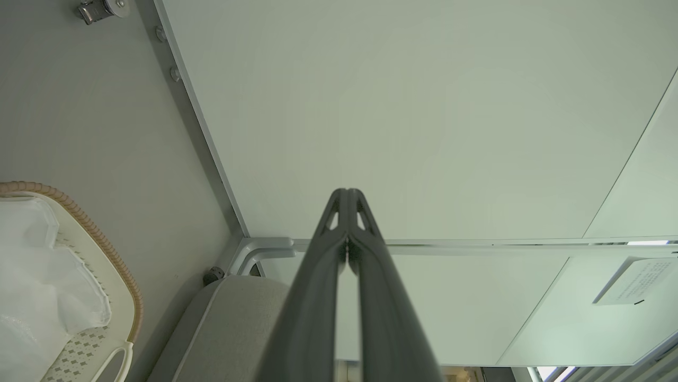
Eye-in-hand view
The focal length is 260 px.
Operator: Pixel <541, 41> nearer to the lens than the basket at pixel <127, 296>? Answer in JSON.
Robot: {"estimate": false}
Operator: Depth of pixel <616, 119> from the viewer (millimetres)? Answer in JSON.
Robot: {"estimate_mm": 556}
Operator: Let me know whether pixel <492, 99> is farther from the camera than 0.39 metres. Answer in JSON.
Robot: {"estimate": true}
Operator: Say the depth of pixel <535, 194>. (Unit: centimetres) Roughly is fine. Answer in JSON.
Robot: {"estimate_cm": 69}
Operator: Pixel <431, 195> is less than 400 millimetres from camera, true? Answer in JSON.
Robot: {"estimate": false}
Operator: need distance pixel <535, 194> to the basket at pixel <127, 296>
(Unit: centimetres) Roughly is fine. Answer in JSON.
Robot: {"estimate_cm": 93}
